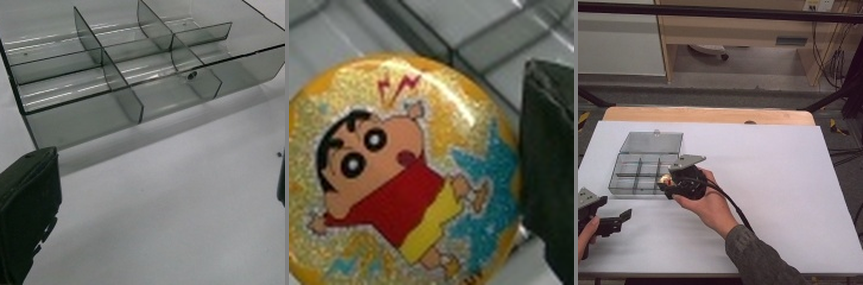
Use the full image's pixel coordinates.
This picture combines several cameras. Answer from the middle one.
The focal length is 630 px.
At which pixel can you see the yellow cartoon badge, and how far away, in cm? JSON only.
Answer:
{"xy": [391, 188], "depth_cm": 8.8}

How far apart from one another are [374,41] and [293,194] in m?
0.141

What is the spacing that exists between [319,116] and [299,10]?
5.81 inches

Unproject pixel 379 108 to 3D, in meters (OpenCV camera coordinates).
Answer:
(-0.008, -0.005, 0.090)

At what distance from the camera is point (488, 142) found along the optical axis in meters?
0.092

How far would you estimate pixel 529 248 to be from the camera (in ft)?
0.620

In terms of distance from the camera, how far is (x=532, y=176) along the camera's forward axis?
0.093m

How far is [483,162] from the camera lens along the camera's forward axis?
3.58 inches

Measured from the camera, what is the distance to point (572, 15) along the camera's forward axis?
22.8 centimetres

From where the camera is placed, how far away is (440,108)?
0.091 m

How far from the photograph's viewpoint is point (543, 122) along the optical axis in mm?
89

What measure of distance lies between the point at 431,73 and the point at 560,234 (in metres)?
0.028

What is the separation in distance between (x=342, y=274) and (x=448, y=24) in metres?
0.156

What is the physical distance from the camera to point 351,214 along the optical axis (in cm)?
8.7

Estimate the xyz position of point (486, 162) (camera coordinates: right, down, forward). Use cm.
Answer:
(0.7, 0.3, 9.1)
